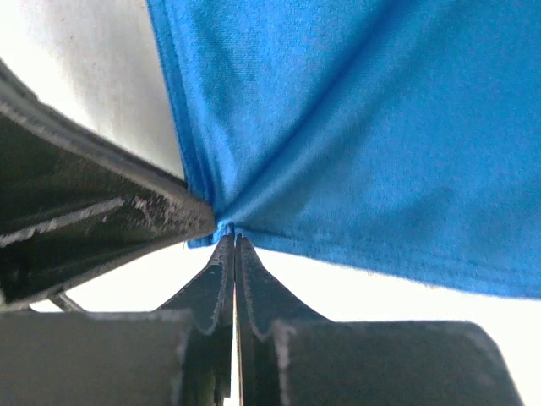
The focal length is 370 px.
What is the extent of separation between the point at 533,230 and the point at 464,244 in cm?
1.8

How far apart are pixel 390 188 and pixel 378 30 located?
4.7cm

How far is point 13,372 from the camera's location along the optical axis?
0.028 meters

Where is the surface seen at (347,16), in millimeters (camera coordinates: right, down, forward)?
(22, -54, 108)

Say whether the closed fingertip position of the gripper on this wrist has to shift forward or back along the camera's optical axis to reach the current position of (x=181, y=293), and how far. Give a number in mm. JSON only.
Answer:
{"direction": "back", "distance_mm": 61}

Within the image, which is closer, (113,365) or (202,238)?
(113,365)

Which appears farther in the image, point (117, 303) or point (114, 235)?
point (117, 303)

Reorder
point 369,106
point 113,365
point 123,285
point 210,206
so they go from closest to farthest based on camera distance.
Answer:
point 113,365
point 369,106
point 210,206
point 123,285

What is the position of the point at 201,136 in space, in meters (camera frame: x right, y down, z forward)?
(-0.028, -0.027, 0.145)

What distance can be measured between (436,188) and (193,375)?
3.91 inches

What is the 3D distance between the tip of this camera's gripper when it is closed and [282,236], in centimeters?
2.0

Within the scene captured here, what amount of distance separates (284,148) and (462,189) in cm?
5.8

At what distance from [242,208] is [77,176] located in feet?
0.204

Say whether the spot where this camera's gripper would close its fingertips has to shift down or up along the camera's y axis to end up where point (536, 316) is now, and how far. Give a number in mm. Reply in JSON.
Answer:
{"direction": "down", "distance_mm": 18}

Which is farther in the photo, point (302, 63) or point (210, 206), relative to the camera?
point (210, 206)

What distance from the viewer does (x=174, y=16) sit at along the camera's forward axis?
131 millimetres

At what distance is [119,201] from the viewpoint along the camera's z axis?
0.127 m

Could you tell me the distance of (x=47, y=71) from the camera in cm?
17.5

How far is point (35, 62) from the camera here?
17.6cm

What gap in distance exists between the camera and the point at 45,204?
0.385 feet

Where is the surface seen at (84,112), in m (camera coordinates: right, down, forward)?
(-0.093, -0.045, 0.174)

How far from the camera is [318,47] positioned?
115mm

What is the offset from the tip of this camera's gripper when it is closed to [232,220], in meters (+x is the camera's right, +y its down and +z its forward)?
(-0.001, -0.010, 0.002)

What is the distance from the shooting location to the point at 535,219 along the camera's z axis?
10.6cm

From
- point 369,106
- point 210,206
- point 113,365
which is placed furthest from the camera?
point 210,206

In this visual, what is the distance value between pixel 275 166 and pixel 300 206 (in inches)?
0.70

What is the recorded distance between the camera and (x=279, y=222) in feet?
0.471
